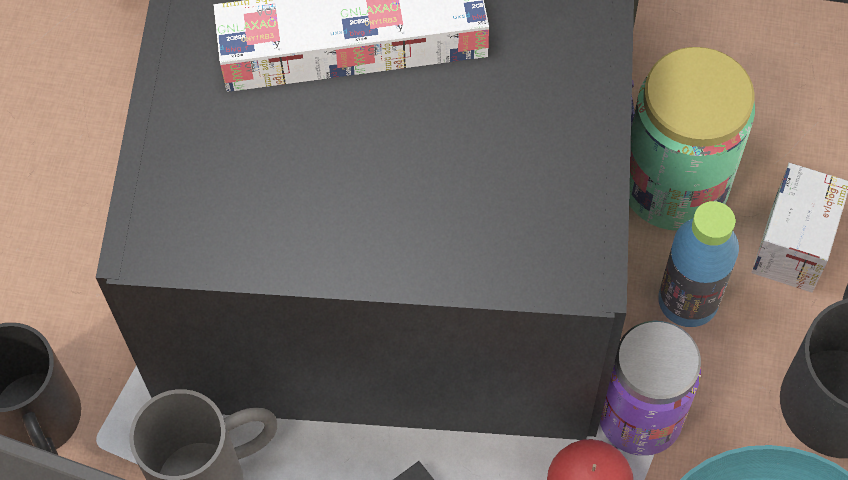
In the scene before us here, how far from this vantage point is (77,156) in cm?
133.7

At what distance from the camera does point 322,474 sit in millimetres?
1205

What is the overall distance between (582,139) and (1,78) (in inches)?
22.60

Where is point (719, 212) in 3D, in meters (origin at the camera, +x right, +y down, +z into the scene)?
(0.217, -0.020, 1.147)

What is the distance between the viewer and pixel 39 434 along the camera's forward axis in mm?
1136

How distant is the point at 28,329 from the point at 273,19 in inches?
11.88

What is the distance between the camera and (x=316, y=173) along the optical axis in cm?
105.9

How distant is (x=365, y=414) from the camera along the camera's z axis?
1203mm

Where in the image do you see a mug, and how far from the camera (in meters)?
(23,378), 1.241 meters

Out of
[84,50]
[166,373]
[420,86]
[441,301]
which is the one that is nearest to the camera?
[441,301]

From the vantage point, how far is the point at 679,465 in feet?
3.95

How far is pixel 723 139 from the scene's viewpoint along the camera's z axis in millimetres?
1172

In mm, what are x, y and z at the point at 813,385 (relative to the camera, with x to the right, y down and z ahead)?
(283, 106, 1137)

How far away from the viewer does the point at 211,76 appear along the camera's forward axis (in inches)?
43.14

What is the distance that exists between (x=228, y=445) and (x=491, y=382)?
19.4cm

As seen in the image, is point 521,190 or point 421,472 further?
point 421,472

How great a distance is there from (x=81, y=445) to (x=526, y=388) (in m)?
0.36

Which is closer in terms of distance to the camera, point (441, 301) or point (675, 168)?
point (441, 301)
